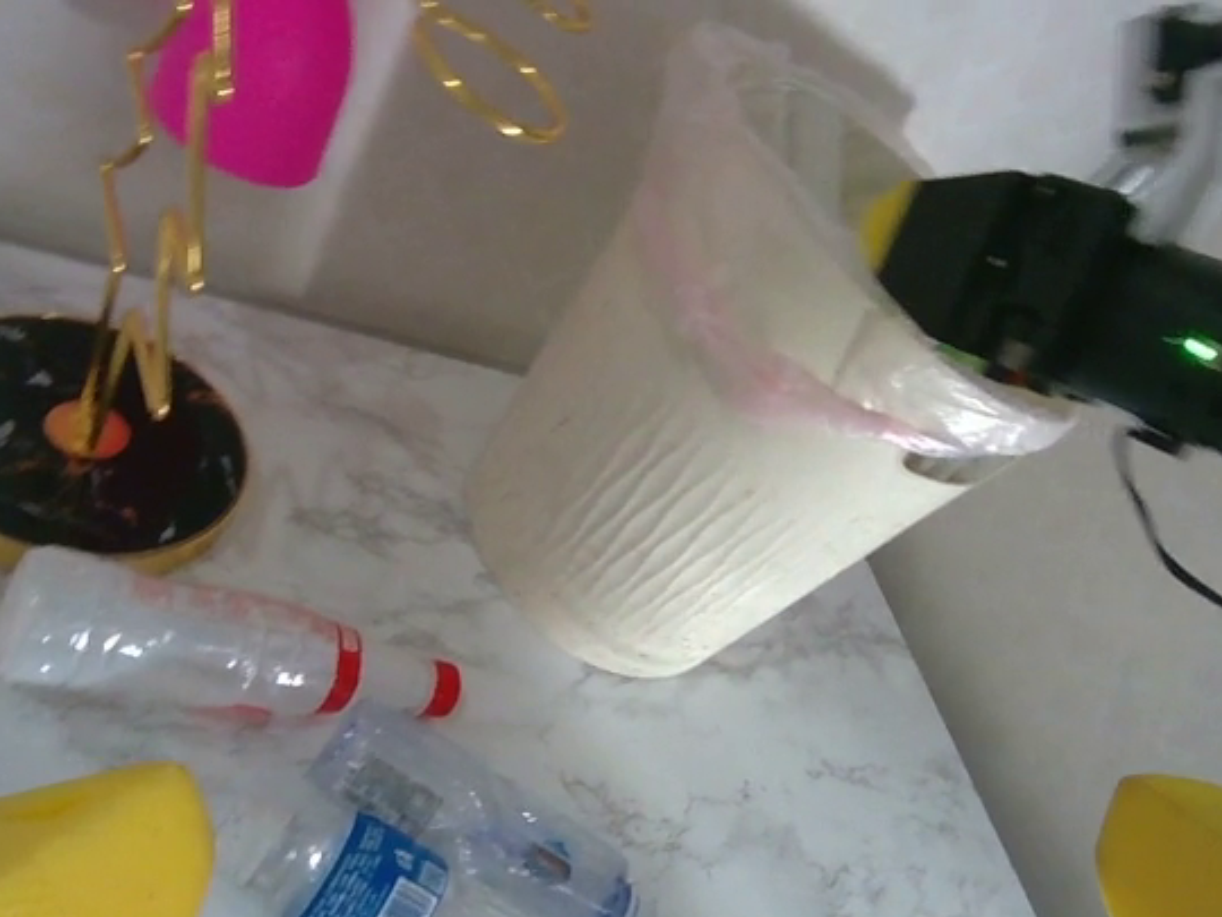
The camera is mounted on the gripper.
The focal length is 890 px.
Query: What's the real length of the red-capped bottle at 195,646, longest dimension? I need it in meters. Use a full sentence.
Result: The overall length of the red-capped bottle at 195,646 works out to 0.204 m.
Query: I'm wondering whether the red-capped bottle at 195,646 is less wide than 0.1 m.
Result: yes
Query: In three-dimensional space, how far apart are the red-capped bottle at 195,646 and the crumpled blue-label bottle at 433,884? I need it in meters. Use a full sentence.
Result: The straight-line distance between the red-capped bottle at 195,646 and the crumpled blue-label bottle at 433,884 is 0.142 m.
